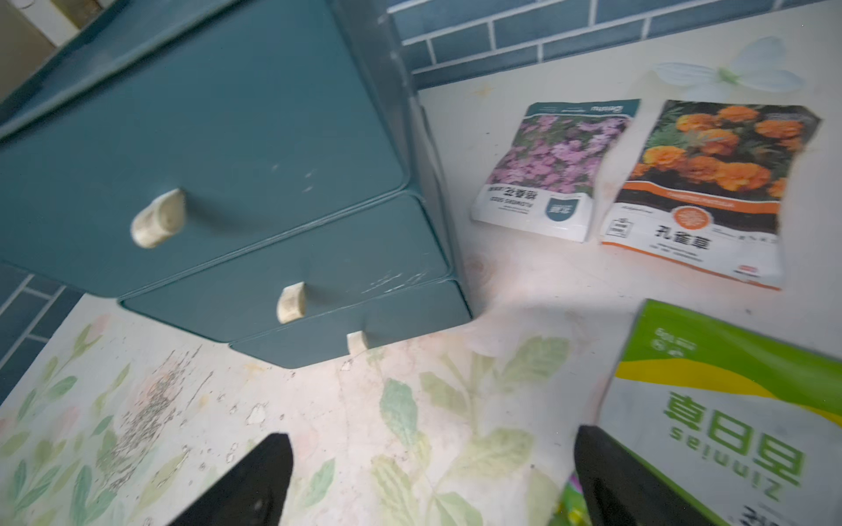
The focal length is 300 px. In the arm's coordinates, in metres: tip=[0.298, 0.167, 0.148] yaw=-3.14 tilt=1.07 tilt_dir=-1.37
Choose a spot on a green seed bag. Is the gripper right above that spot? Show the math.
Green seed bag: pixel (729, 410)
Where the gripper would land: (491, 460)
Offset right in the image ≈ 0.145 m
Offset up in the image ≈ 0.024 m
Image right, in the arm's axes = (cos(yaw), sin(yaw)) = (cos(-3.14), sin(-3.14)) = (-1.000, -0.002)
Image up, in the arm's axes = (-sin(yaw), cos(yaw)) = (0.002, -1.000)
Move = offset right × image right + offset up × image up = 0.145 × (-1.000, -0.002) + 0.024 × (0.002, -1.000) = (-0.145, -0.024) m
Target = tip + move = (0.298, 0.167) + (-0.145, -0.024) = (0.153, 0.143) m
Distance to move = √((-0.145)² + (-0.024)²) = 0.147 m
Lined up (within 0.02 m)? 0.147 ≥ 0.02, so no
